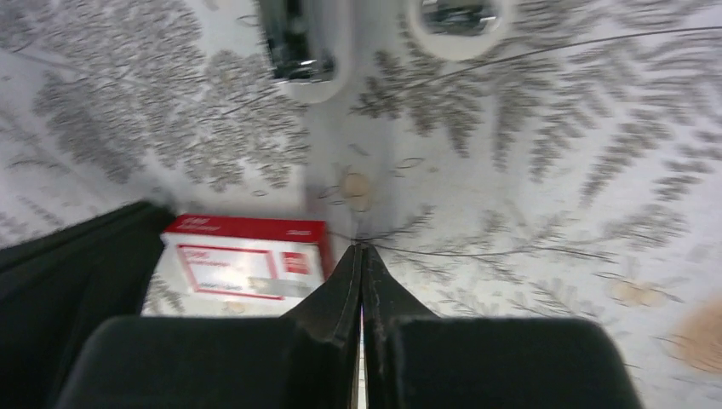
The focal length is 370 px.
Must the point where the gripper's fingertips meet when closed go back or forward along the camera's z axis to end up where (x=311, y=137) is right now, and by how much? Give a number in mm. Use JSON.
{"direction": "back", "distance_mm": 18}

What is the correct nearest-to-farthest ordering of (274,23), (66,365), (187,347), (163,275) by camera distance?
(187,347)
(274,23)
(66,365)
(163,275)

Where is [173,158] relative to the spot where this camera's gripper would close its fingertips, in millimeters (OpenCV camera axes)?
(-77, -39, 0)

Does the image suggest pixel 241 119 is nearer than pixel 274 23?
No

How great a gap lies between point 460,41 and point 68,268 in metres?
0.145

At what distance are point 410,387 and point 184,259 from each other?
15.0 cm

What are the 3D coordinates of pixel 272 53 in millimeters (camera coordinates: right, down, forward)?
(-25, -43, 101)

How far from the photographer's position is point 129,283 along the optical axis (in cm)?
14.8

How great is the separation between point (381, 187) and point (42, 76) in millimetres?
140

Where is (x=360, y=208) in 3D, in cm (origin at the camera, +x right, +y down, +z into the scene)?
(-0.2, 0.0, 14.2)

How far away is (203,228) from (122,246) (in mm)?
30

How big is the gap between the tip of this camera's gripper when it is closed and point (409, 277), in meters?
0.023

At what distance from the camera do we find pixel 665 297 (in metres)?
0.132

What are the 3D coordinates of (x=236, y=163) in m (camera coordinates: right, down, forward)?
(-0.050, -0.018, 0.144)

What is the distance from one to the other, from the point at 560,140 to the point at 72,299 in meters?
0.172

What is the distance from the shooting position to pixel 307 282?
148 mm

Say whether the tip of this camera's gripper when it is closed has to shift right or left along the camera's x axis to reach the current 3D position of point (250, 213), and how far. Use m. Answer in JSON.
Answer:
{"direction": "left", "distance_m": 0.047}

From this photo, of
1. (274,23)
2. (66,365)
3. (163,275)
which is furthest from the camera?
(163,275)

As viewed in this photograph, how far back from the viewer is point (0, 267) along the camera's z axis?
0.384 ft

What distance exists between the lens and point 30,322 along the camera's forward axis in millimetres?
117

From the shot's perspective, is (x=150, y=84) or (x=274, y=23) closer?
(x=274, y=23)

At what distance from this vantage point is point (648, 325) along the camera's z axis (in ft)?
0.458

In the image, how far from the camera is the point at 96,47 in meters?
0.131

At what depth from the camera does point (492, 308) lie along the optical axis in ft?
0.501

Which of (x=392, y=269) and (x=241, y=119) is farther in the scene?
(x=392, y=269)

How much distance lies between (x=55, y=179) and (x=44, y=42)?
6.6 cm

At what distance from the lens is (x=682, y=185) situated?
111 mm
